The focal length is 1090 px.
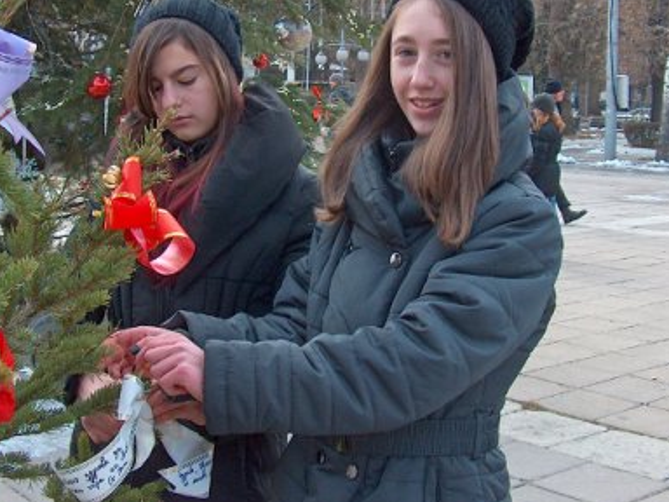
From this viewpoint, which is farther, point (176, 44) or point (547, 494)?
point (547, 494)

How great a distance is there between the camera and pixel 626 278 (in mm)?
9763

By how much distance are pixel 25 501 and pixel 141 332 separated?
9.39 ft

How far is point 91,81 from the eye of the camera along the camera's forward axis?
479 centimetres

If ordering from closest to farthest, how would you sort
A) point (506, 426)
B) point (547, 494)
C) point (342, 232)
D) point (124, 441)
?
point (124, 441)
point (342, 232)
point (547, 494)
point (506, 426)

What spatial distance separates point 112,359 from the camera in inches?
63.7

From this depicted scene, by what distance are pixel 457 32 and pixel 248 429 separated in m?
0.72

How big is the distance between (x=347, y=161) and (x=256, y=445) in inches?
24.2

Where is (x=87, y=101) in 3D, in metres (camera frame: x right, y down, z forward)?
(-1.12, -0.68, 4.88)

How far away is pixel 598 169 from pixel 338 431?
22.2m

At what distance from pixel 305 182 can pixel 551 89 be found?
33.9ft

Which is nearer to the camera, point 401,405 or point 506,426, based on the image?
point 401,405

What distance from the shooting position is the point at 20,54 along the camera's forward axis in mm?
1537

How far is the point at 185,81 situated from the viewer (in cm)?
220

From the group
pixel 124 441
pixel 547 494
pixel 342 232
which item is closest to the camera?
pixel 124 441

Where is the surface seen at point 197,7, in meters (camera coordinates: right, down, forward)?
(-0.29, -0.51, 2.25)

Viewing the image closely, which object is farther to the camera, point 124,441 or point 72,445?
point 72,445

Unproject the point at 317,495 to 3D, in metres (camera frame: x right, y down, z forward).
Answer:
(-0.03, 0.40, 1.80)

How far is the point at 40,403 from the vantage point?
1.61m

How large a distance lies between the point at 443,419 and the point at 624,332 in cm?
612

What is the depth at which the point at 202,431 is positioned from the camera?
1.97m

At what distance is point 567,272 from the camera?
10.1 m

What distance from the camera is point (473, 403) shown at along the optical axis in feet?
5.79
